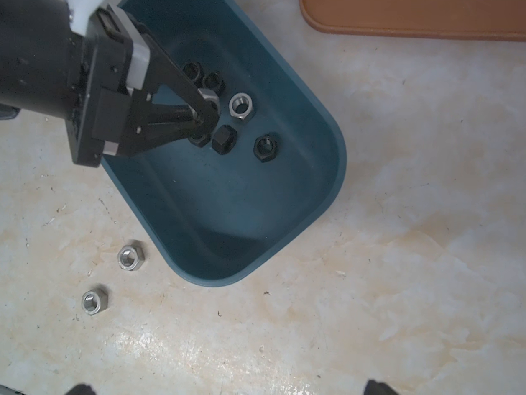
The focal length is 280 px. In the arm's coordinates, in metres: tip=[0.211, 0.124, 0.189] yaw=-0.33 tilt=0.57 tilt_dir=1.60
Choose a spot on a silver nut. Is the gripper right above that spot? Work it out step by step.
Silver nut: at (241, 104)
Going straight down, the gripper lands at: (273, 299)
Gap right in the picture: about -0.032 m
Gap up in the picture: about 0.178 m
Picture right, in the arm's axes = (cos(yaw), sin(yaw)) = (cos(-0.33), sin(-0.33)) = (0.946, -0.324)
Picture up, in the arm's axes = (-sin(yaw), cos(yaw)) = (0.324, 0.946)
Move = gap right * picture right + gap up * picture up = -0.032 * (0.946, -0.324) + 0.178 * (0.324, 0.946) = (0.027, 0.179) m
Target = tip + move = (0.211, 0.124) + (0.027, 0.179) = (0.238, 0.303) m
Length of the move = sqrt(0.027^2 + 0.179^2) = 0.181 m
Lined up (within 0.02 m)? 0.181 >= 0.02, so no
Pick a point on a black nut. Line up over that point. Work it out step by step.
Black nut: at (224, 137)
Going straight down, the gripper lands at: (273, 299)
Gap right in the picture: about -0.046 m
Gap up in the picture: about 0.144 m
Picture right, in the arm's axes = (cos(yaw), sin(yaw)) = (cos(-0.33), sin(-0.33)) = (0.946, -0.324)
Picture up, in the arm's axes = (-sin(yaw), cos(yaw)) = (0.324, 0.946)
Move = gap right * picture right + gap up * picture up = -0.046 * (0.946, -0.324) + 0.144 * (0.324, 0.946) = (0.003, 0.151) m
Target = tip + move = (0.211, 0.124) + (0.003, 0.151) = (0.214, 0.275) m
Length of the move = sqrt(0.003^2 + 0.151^2) = 0.151 m
Lined up before moving (within 0.02 m)? 0.151 >= 0.02, so no
